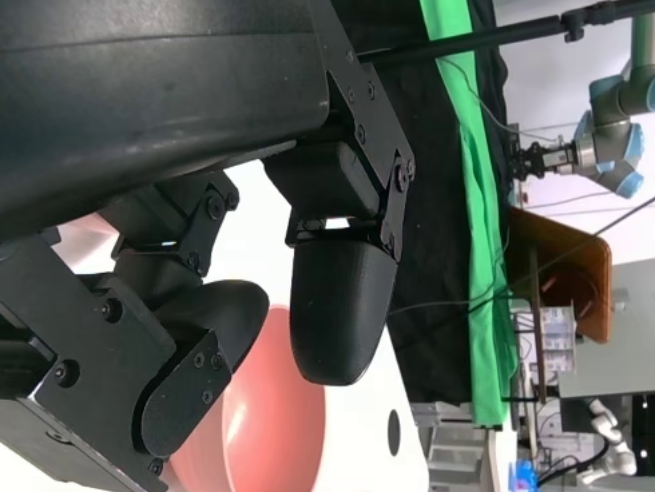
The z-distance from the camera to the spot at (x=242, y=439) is 32 centimetres.
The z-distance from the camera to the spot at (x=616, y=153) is 133 centimetres.
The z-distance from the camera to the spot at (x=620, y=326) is 148 centimetres.
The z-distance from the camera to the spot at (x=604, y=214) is 221 centimetres.
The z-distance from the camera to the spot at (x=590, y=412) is 246 centimetres.
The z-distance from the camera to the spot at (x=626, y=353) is 140 centimetres.
